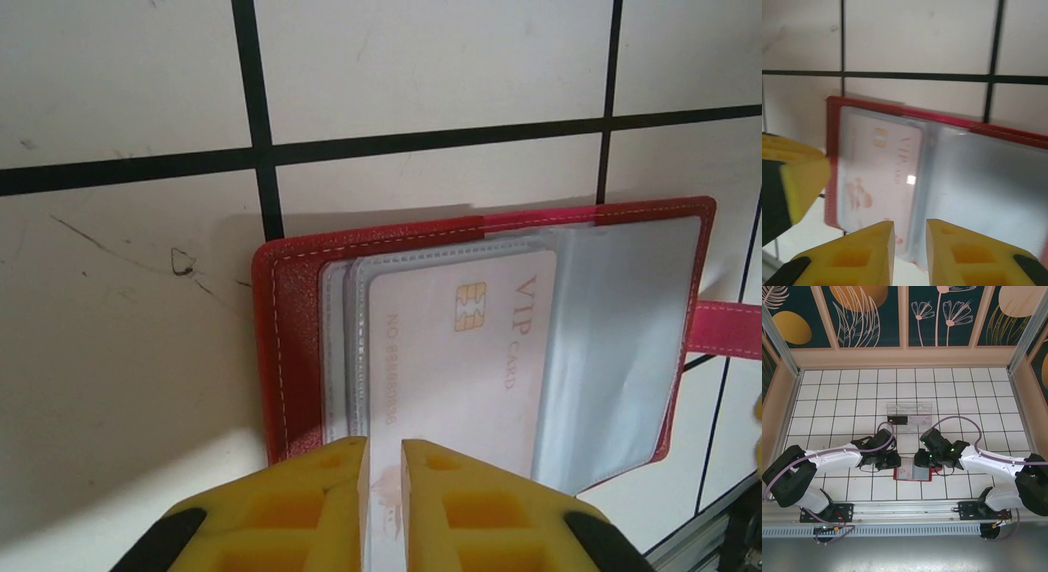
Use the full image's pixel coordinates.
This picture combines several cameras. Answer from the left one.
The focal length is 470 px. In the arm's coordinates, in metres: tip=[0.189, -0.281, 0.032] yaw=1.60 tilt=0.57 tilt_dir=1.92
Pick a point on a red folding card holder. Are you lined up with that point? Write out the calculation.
Red folding card holder: at (292, 357)
Going straight down, the gripper lands at: (351, 425)
Offset right in the image ≈ -0.012 m
Offset up in the image ≈ 0.018 m
Image right, in the arm's axes = (cos(yaw), sin(yaw)) = (cos(1.60), sin(1.60)) = (-0.029, 1.000)
Image up, in the arm's axes = (-sin(yaw), cos(yaw)) = (-1.000, -0.029)
Move = offset right * image right + offset up * image up = -0.012 * (-0.029, 1.000) + 0.018 * (-1.000, -0.029) = (-0.018, -0.013) m
Goal = tip + move = (0.189, -0.281) + (-0.018, -0.013) = (0.171, -0.294) m
Distance to move = sqrt((-0.018)^2 + (-0.013)^2) = 0.022 m
Lined up (within 0.02 m)? 0.022 >= 0.02, so no
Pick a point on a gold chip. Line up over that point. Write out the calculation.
Gold chip: at (472, 306)
Going straight down, the gripper lands at: (351, 425)
Offset right in the image ≈ 0.032 m
Offset up in the image ≈ 0.023 m
Image right, in the arm's axes = (cos(yaw), sin(yaw)) = (cos(1.60), sin(1.60)) = (-0.029, 1.000)
Image up, in the arm's axes = (-sin(yaw), cos(yaw)) = (-1.000, -0.029)
Move = offset right * image right + offset up * image up = 0.032 * (-0.029, 1.000) + 0.023 * (-1.000, -0.029) = (-0.024, 0.031) m
Goal = tip + move = (0.189, -0.281) + (-0.024, 0.031) = (0.165, -0.250) m
Distance to move = sqrt((-0.024)^2 + 0.031^2) = 0.039 m
Already lined up (within 0.02 m)? 0.039 >= 0.02, so no
